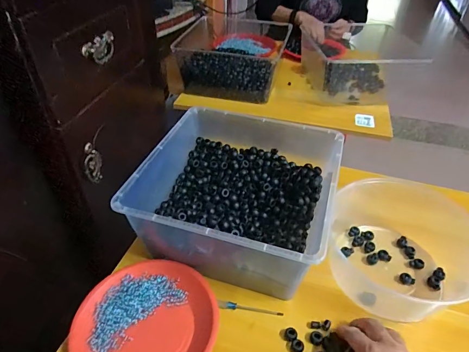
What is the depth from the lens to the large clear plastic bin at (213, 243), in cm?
59.7
